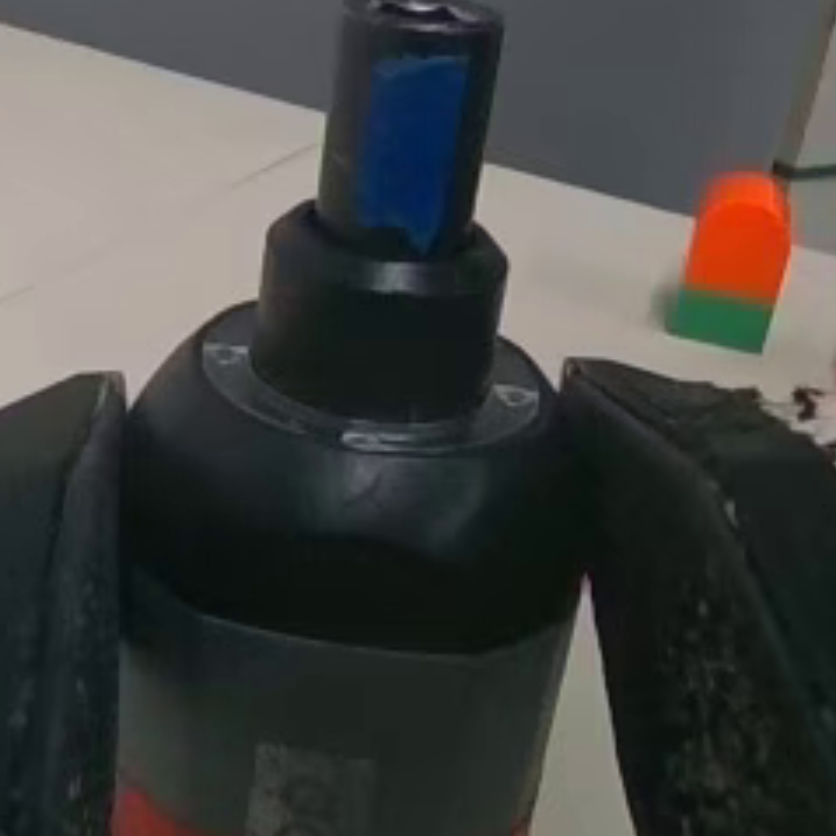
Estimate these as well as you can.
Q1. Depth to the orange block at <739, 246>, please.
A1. Roughly 46.4 centimeters.

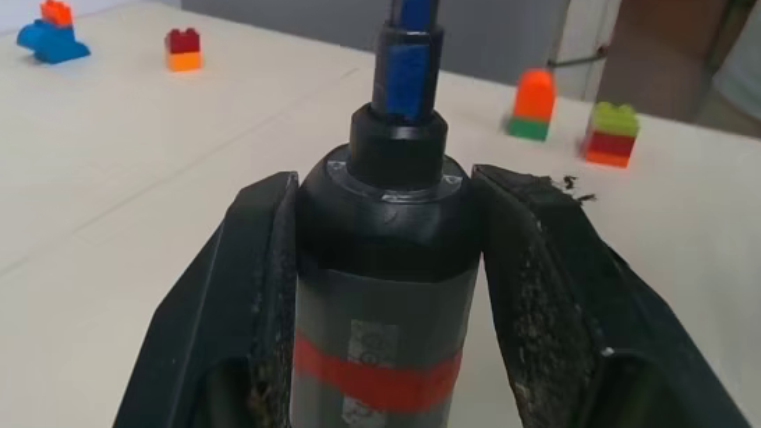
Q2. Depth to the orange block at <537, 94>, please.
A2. Roughly 46.1 centimeters.

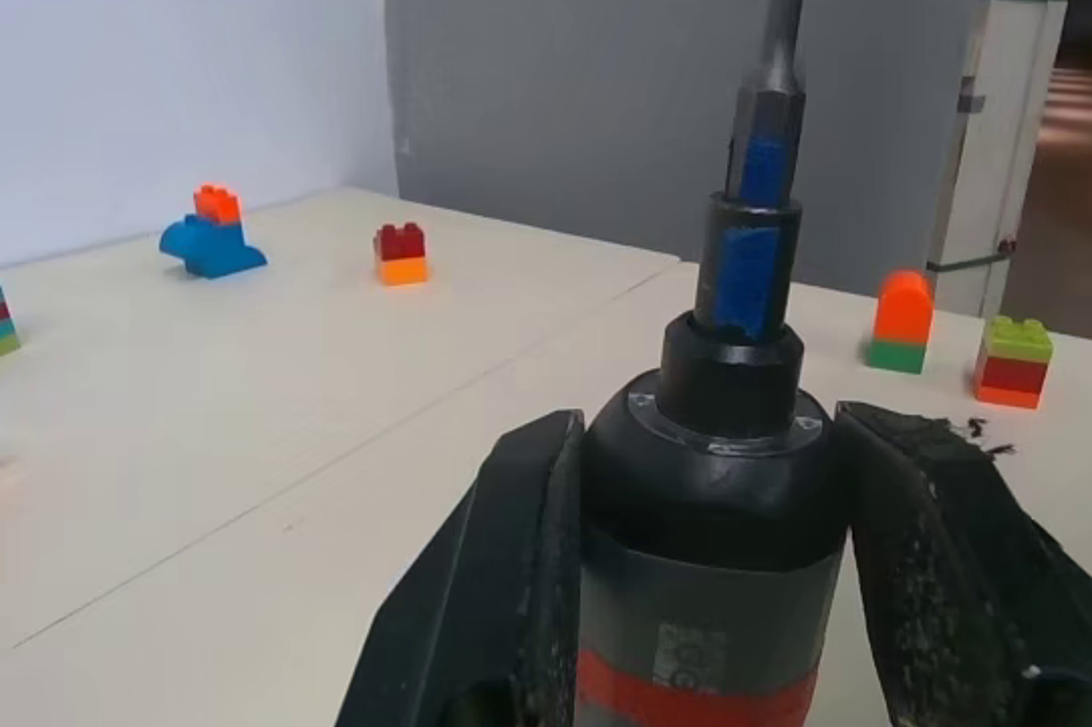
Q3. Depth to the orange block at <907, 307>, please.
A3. Roughly 46.7 centimeters.

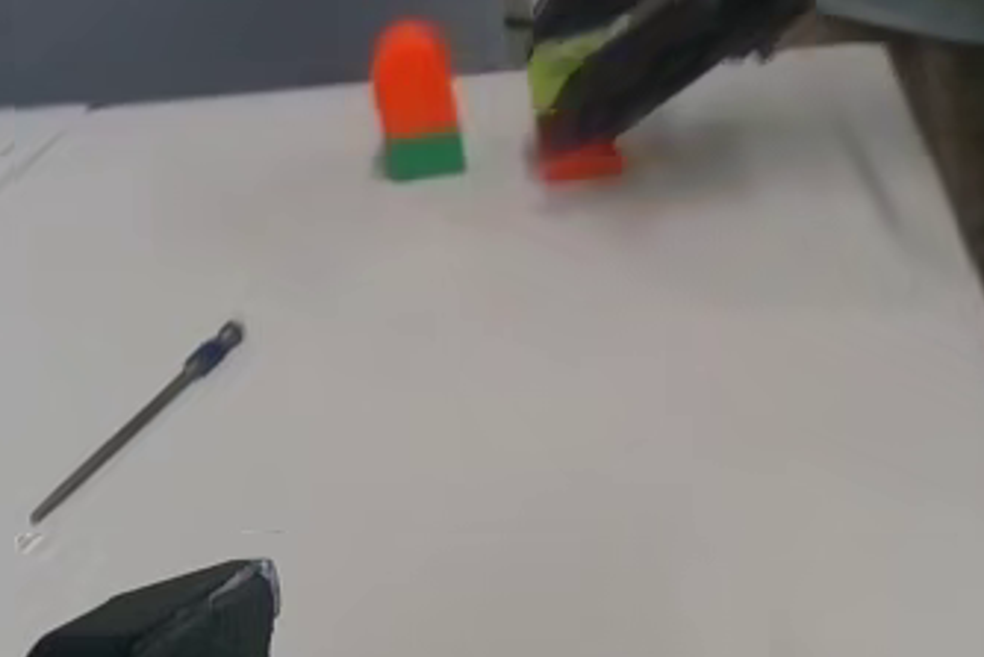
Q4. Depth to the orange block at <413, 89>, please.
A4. Roughly 45.2 centimeters.

